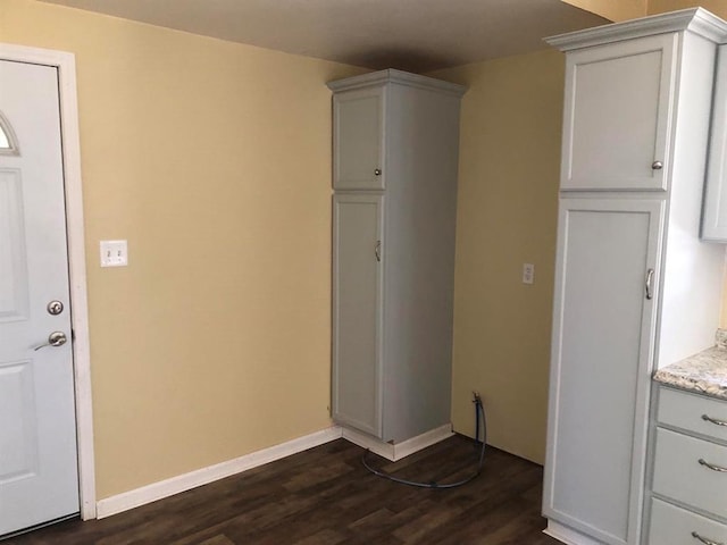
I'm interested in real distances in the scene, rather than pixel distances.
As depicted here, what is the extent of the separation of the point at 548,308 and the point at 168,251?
200 centimetres

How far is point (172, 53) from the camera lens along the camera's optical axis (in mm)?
2723

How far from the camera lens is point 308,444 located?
3.46 metres

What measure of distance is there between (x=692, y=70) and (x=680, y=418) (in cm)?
126

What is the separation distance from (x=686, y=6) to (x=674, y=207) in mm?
1136

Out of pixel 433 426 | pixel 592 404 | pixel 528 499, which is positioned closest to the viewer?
pixel 592 404

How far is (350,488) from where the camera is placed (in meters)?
3.00

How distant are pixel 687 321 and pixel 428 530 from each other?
1.44 meters

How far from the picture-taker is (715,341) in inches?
98.4

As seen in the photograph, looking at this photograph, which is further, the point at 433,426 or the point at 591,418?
the point at 433,426

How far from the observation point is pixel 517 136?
10.5 feet

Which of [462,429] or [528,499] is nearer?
[528,499]

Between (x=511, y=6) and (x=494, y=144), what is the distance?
3.34 feet

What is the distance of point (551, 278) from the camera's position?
3.10m

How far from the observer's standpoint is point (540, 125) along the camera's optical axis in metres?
3.08

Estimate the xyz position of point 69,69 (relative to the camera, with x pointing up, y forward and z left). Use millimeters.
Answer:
(856, 2428, 1239)

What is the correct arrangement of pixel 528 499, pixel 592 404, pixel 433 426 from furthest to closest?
pixel 433 426 → pixel 528 499 → pixel 592 404

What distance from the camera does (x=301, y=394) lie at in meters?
3.42

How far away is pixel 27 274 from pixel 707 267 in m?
2.83

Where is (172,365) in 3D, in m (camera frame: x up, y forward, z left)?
(-0.46, 2.87, 0.96)

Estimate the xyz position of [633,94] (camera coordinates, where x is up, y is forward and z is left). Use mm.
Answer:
(655, 2119, -994)

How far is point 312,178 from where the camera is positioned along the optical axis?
3.33m

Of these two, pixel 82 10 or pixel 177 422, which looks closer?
pixel 82 10
